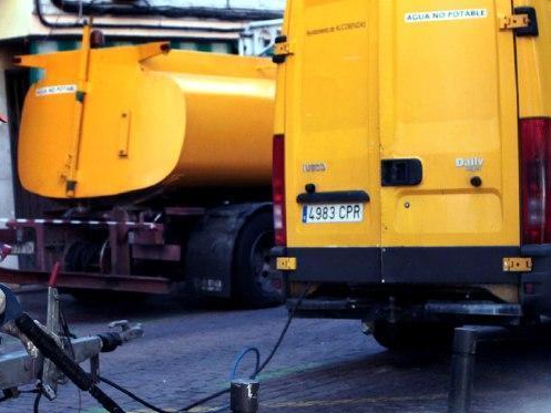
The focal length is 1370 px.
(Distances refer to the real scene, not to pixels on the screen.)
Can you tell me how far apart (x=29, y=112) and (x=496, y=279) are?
24.4 feet

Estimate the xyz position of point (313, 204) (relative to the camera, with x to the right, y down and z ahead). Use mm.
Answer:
(236, -13, 8598)

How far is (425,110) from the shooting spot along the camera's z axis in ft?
26.5

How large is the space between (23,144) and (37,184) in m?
0.54

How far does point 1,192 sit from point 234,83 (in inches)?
258

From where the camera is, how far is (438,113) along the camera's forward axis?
26.4 feet

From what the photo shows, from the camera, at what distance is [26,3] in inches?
736

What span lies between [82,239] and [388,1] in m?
6.44

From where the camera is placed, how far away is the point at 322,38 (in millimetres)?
8563

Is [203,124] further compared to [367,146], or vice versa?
[203,124]

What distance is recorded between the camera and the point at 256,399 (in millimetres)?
5330

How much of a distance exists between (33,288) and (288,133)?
689cm

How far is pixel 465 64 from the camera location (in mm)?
7963

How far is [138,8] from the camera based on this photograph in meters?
19.9

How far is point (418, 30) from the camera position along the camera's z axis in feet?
26.5

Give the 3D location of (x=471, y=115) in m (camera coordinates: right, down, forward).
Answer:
(1.13, -0.52, 7.94)

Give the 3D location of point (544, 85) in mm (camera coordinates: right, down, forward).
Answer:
(1524, -683, 7781)

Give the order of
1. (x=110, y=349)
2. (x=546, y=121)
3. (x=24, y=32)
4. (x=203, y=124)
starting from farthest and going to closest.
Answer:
1. (x=24, y=32)
2. (x=203, y=124)
3. (x=546, y=121)
4. (x=110, y=349)

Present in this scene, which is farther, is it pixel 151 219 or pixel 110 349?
pixel 151 219

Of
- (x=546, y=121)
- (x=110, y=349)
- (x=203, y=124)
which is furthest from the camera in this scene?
(x=203, y=124)

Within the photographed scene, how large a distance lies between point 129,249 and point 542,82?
6.45m

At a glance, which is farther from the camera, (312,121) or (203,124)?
(203,124)

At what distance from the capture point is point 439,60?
8.04 m
